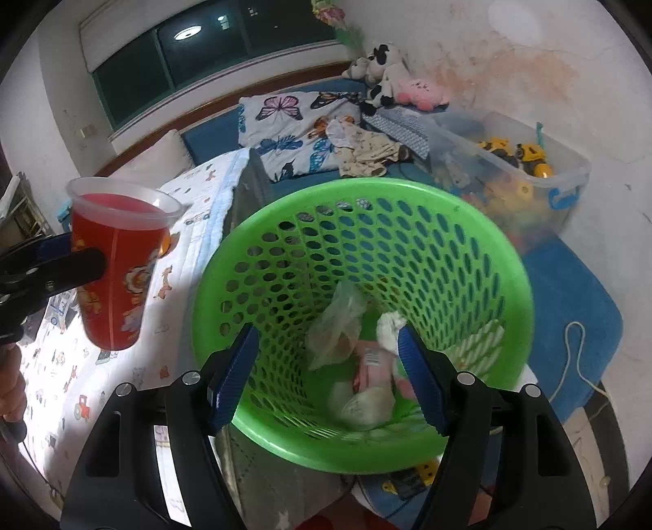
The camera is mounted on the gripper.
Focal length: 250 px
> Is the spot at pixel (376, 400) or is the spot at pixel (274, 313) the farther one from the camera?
the spot at pixel (274, 313)
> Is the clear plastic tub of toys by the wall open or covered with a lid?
The tub is open, with toys visible inside.
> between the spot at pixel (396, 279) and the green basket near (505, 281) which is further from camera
the spot at pixel (396, 279)
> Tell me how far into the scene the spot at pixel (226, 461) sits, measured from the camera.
approximately 0.112 meters
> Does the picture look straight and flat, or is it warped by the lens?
It looks warped by a wide-angle lens, with curved lines toward the edges.
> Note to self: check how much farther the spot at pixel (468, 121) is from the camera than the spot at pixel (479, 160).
approximately 0.179 meters
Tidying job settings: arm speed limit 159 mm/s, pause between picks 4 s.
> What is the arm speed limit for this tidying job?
159 mm/s
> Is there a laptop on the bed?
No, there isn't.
